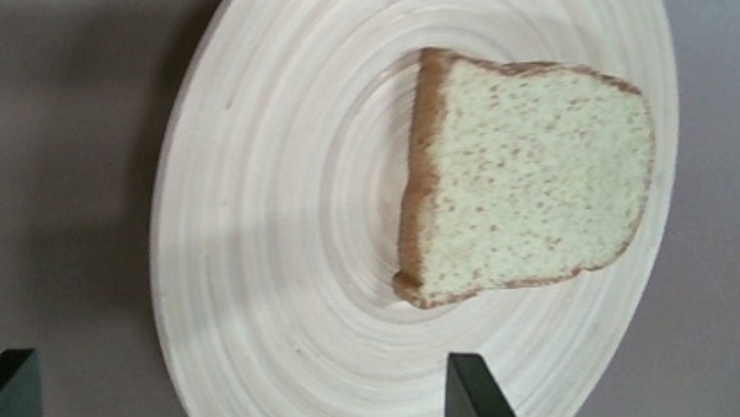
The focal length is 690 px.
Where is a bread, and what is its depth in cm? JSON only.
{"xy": [531, 153], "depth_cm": 33.3}
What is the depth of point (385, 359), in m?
0.328
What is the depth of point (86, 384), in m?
0.266
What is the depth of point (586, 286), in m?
0.382
